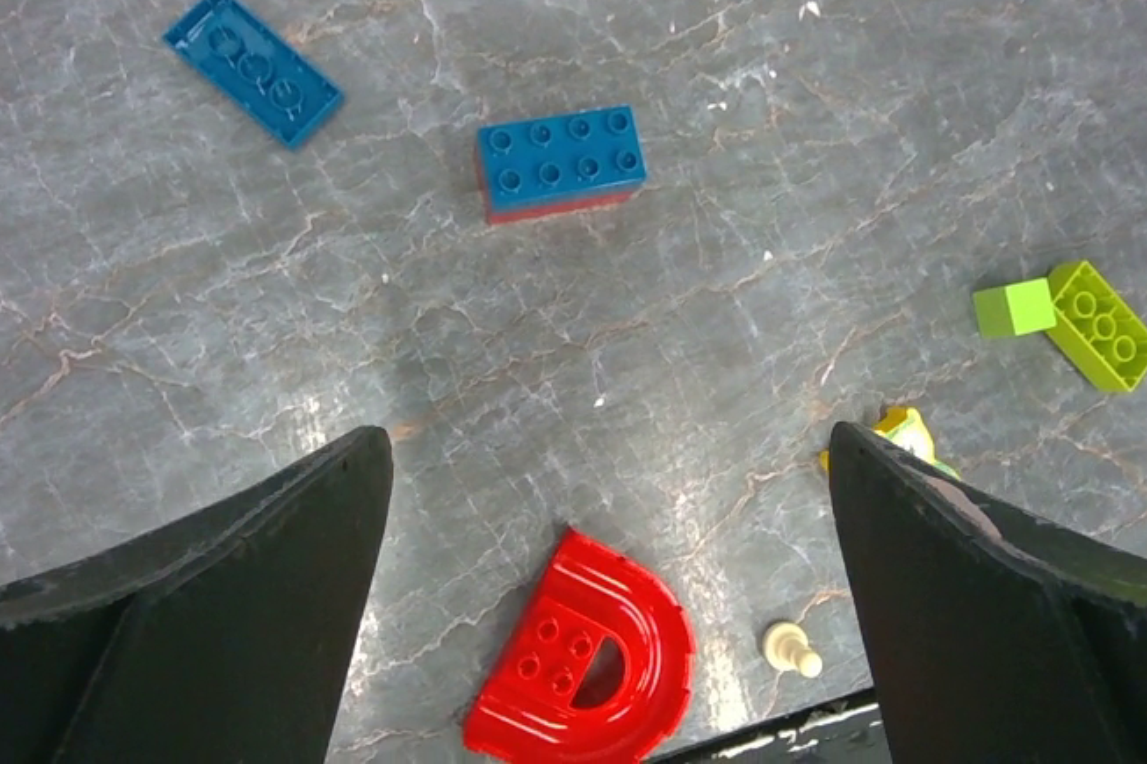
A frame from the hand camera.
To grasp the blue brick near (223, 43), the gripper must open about 32 mm.
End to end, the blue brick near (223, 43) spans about 66 mm.
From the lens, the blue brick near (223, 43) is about 303 mm away.
